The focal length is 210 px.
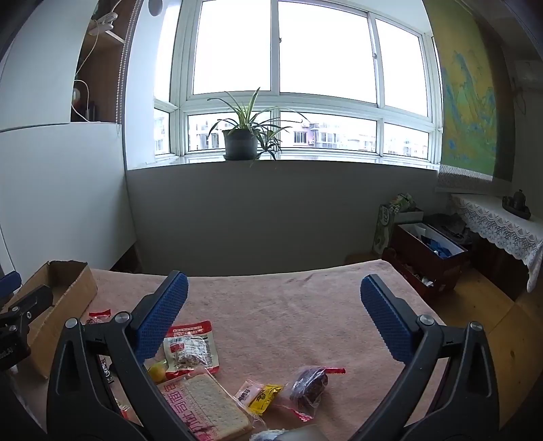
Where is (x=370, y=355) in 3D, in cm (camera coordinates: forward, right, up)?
(20.8, 13.0, -18.8)

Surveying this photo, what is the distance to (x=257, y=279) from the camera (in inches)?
15.28

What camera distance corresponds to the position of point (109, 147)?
22.73 inches

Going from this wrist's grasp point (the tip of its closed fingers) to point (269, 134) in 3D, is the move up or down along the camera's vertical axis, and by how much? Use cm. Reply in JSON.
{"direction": "up", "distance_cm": 28.0}

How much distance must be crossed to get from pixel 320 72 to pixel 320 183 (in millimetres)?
1130

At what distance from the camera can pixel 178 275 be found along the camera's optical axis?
97 mm

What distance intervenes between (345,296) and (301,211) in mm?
531

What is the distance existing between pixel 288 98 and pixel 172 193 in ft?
3.61

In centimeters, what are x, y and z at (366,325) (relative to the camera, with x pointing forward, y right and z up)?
(26.4, 14.4, -17.1)

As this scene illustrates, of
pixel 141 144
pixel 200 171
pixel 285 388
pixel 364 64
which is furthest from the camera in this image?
pixel 364 64

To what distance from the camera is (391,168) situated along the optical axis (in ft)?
2.67

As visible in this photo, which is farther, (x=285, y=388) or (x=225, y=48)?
(x=225, y=48)

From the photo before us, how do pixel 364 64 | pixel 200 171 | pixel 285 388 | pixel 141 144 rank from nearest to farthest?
1. pixel 285 388
2. pixel 200 171
3. pixel 141 144
4. pixel 364 64

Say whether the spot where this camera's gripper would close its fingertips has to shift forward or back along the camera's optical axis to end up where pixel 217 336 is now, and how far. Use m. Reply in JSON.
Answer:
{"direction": "forward", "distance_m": 0.126}

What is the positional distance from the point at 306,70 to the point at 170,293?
1708 millimetres

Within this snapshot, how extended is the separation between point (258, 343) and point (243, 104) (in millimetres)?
1479

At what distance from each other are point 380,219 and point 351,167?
28.0cm

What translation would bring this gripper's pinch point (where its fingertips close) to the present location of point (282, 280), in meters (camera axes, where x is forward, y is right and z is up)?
(0.255, 0.018, -0.090)

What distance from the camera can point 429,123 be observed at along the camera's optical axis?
1479mm

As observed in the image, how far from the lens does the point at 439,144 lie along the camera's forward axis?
1.50m

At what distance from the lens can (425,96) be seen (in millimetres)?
1403

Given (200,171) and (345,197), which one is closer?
(200,171)

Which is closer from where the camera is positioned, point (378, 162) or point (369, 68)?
point (378, 162)

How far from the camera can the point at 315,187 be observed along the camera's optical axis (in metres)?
0.81

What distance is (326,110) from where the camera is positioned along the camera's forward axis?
1415 mm

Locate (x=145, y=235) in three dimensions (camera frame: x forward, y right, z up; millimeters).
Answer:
(799, -565, -96)

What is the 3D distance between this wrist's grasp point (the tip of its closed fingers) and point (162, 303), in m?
0.07
